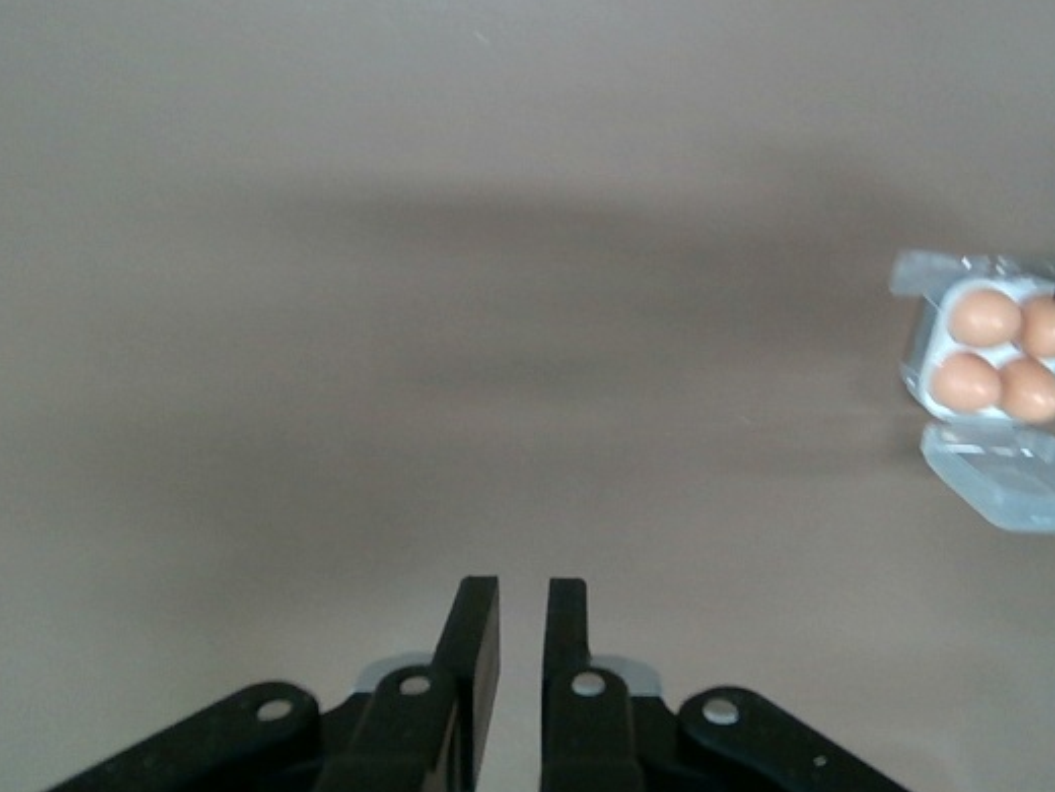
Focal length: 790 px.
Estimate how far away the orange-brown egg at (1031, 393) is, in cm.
53.9
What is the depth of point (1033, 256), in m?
0.54
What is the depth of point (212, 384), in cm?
50.8
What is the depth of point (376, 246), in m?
0.49
